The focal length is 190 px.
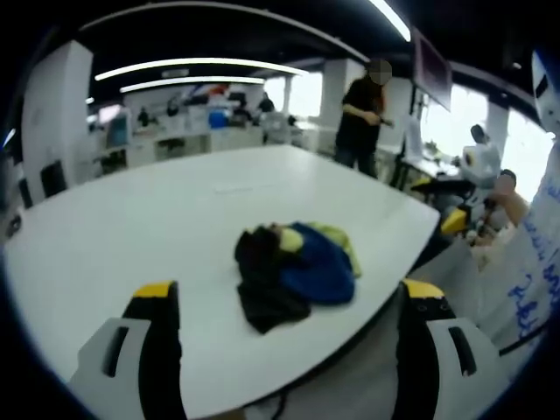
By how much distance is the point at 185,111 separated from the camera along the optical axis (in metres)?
4.617

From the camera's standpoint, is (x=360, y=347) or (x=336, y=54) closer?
(x=360, y=347)

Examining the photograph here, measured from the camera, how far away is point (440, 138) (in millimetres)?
2882

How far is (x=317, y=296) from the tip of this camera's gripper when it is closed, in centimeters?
19.8

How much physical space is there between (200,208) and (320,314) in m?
0.450

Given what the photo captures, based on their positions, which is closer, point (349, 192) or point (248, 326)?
point (248, 326)

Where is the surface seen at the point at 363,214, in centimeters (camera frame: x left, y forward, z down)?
(-25.3, 58.1, 3.2)

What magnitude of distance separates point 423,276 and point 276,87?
242.79 inches

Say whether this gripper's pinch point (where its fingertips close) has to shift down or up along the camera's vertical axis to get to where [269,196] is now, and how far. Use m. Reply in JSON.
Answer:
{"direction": "up", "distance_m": 0.080}

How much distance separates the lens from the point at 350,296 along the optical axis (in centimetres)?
28.6

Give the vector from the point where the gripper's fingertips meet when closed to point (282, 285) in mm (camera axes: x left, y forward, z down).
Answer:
(5, 163, 82)

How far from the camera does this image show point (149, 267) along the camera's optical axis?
0.999ft

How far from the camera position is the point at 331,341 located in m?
0.227

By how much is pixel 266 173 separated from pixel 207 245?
1.649 ft

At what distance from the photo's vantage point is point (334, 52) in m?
3.162

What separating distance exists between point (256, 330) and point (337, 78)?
4.915 metres

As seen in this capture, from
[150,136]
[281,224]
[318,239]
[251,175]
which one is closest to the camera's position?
[318,239]

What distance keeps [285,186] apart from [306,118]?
4.935 m

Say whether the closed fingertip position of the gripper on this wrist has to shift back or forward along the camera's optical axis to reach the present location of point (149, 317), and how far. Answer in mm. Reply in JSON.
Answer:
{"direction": "back", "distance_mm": 70}

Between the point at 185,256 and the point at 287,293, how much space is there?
0.236 meters

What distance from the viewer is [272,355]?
0.203 metres

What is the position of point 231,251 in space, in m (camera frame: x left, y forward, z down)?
(0.123, 0.392, 0.103)

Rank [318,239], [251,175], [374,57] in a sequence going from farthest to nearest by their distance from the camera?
[374,57], [251,175], [318,239]

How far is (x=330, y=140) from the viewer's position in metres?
3.948

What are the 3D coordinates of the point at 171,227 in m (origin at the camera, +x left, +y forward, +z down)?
(0.314, 0.432, 0.062)

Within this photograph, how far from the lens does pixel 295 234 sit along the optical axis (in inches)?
16.03

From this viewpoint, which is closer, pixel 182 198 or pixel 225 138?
pixel 182 198
